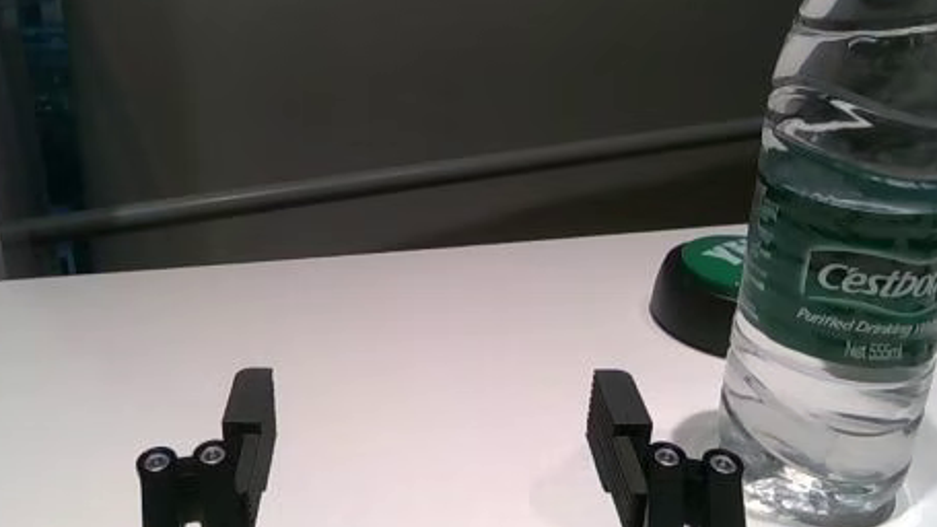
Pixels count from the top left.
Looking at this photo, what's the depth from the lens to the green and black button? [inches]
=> Looks like 15.5 inches.
